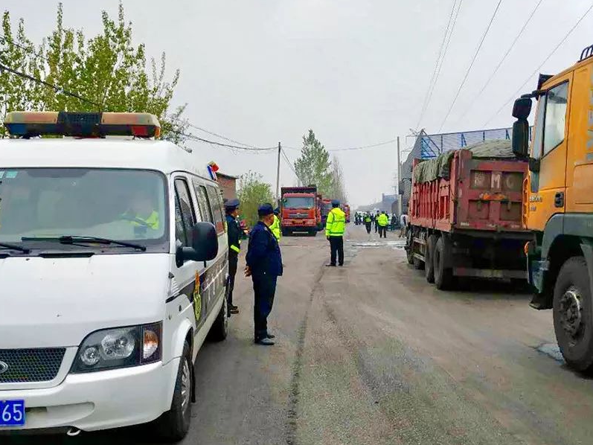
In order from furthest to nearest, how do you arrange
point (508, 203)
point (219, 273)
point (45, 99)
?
point (45, 99), point (508, 203), point (219, 273)

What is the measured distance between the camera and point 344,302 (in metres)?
11.0

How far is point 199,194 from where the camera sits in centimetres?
632

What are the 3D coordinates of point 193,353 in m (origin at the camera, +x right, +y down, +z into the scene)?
(-0.79, 0.99, 4.96)

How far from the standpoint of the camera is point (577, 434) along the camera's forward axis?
4.48m

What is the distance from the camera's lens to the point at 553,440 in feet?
14.3

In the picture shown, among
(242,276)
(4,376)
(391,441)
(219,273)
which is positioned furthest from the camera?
(242,276)

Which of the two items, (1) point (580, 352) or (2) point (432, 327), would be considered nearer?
(1) point (580, 352)

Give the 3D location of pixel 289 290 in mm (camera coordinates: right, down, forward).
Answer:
(-128, 1335, 12684)

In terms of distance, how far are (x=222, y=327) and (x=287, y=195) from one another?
34.7 m

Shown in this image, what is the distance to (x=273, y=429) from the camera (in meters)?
4.70

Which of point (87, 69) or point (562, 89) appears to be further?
point (87, 69)

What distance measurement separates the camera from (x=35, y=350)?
369 cm

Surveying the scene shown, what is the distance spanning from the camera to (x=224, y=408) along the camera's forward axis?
5.22 m

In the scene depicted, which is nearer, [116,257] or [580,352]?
[116,257]

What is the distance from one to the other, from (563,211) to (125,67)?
58.7 feet

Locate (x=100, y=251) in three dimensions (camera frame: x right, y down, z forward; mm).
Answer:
(-1284, 191, 4268)

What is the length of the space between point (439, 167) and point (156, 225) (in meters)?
9.05

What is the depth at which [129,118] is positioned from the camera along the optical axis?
6175 mm

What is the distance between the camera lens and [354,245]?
30.3 m

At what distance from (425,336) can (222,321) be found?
2.52m

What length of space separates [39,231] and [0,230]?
283mm

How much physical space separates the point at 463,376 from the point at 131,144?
3686 millimetres
